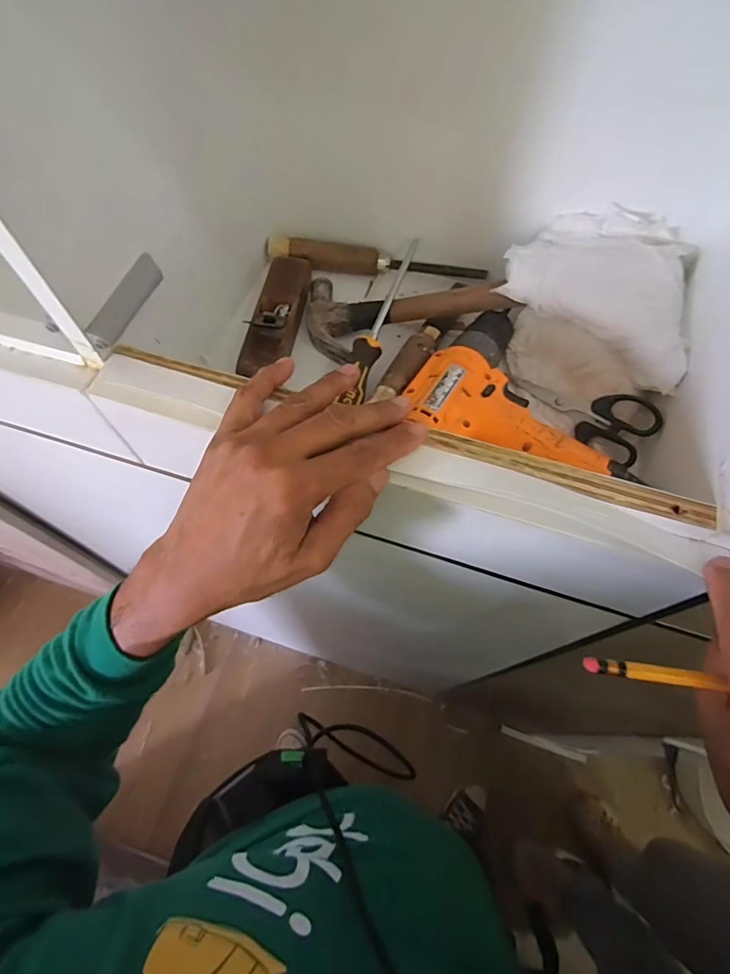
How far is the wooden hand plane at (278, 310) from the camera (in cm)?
44.4
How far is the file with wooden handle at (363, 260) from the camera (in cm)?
48.3
